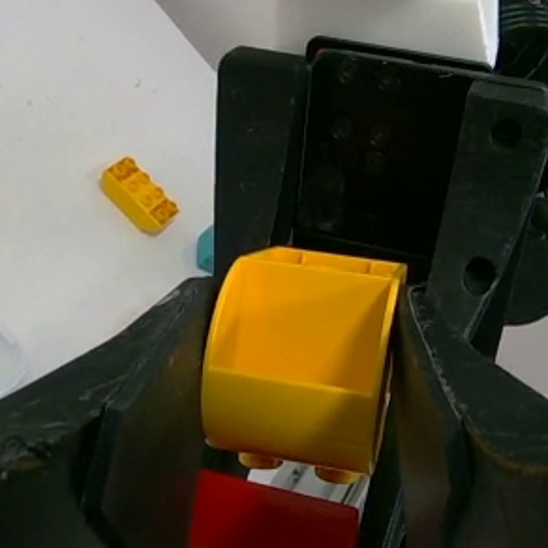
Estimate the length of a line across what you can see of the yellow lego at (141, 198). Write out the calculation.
Physical span ~ 6.3 cm
Edge pixels: (110, 167), (167, 224)
Apparent span = sqrt((167 - 110)**2 + (224 - 167)**2) = 81 px
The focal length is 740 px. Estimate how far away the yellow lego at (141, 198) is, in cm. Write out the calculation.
Distance from the camera = focal length * physical span / apparent span = 740 * 6.3 / 81 = 57.6 cm
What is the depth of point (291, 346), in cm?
13.2
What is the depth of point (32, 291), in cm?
49.0
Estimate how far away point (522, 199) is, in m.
0.17
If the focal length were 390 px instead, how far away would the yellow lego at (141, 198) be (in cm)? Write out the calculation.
Distance from the camera = focal length * physical span / apparent span = 390 * 6.3 / 81 = 30.3 cm
